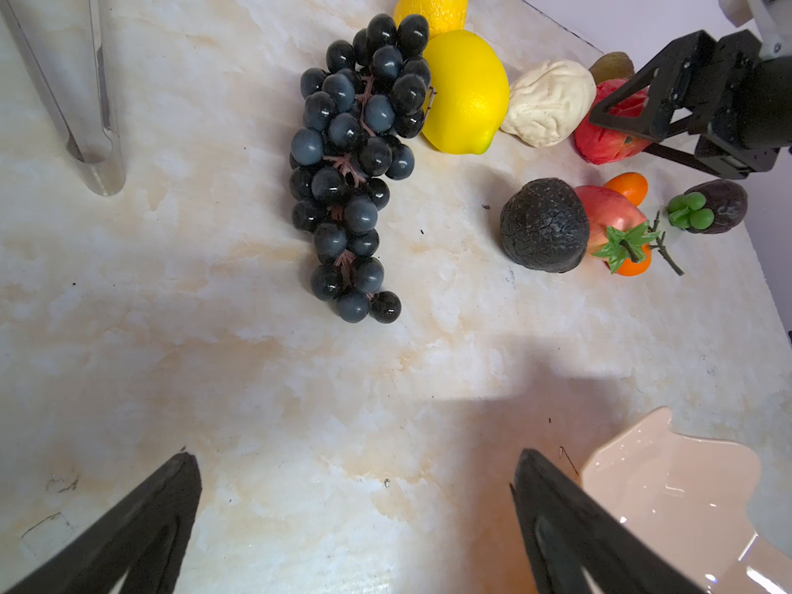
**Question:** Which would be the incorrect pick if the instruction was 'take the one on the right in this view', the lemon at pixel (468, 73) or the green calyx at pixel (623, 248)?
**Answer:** the lemon

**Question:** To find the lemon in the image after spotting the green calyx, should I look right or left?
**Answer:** left

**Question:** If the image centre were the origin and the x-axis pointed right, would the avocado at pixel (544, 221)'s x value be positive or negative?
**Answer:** positive

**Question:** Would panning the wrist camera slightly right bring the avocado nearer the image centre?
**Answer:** yes

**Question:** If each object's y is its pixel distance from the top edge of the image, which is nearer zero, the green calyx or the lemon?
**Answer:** the lemon

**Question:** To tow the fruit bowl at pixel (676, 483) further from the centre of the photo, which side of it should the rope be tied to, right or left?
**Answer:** right

